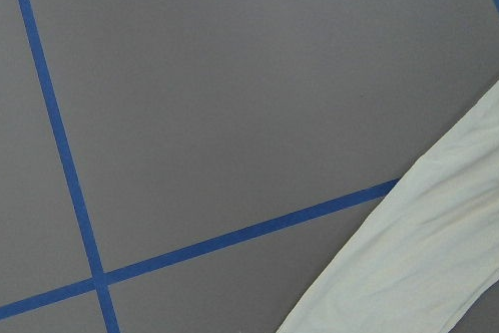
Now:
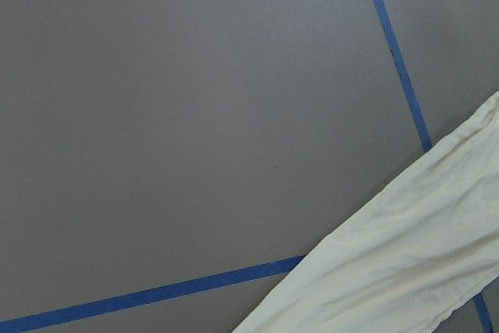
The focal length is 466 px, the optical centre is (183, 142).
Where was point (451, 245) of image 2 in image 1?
out of view
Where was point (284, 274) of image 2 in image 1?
[379, 199]
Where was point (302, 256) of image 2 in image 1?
[396, 179]
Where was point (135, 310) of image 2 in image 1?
[243, 244]
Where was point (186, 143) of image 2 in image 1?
[269, 87]
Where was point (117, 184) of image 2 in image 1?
[210, 134]
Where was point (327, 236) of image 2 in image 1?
[420, 157]
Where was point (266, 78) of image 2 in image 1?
[341, 9]
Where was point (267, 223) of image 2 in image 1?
[358, 152]
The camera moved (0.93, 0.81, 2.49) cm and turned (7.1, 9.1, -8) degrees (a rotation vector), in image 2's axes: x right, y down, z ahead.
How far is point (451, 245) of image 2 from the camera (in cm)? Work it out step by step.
Same point in image 1: out of view, so can't triangulate
Depth ≈ 39.2 cm
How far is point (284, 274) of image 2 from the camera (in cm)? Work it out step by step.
Same point in image 1: (379, 199)
Lens distortion: small
With the camera's turn undone = (379, 199) rotated by (-7.1, -9.1, 8) degrees = (287, 276)
Disparity in x = 287 - 284 = 3 px, too small to triangulate
Depth ≈ 36.9 cm
